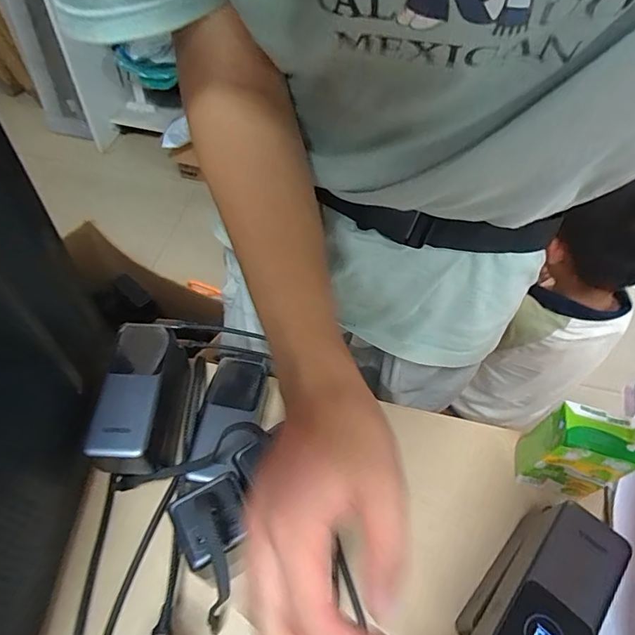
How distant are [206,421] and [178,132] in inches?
57.29

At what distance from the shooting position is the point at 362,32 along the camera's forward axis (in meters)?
0.211

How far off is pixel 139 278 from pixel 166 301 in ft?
0.327

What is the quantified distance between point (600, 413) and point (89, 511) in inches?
18.58

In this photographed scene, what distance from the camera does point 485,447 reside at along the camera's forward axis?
494 mm

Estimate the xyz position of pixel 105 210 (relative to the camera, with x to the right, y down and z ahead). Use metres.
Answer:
(-0.798, -0.402, 1.674)

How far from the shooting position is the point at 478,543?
438mm

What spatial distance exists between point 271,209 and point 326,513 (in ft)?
0.586

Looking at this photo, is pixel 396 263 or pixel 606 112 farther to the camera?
pixel 396 263

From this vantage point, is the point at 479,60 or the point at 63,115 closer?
the point at 479,60

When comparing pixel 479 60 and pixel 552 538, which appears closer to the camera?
pixel 479 60

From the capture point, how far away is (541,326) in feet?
2.612

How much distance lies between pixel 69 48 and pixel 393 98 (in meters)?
1.710

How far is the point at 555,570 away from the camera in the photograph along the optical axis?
1.107ft

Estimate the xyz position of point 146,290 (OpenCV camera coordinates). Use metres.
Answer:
(-0.498, -0.079, 1.303)

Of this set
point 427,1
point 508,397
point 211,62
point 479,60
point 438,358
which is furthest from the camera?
point 508,397

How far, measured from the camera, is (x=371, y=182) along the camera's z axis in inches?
13.11

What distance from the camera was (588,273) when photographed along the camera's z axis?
708 mm

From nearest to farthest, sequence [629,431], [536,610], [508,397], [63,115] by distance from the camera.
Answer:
[536,610] → [629,431] → [508,397] → [63,115]

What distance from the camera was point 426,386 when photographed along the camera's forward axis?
55.9 cm

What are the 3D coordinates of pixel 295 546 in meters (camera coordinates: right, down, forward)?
(-0.010, 0.103, 0.204)

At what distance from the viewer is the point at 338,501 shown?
0.709 feet

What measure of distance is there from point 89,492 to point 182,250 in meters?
1.354
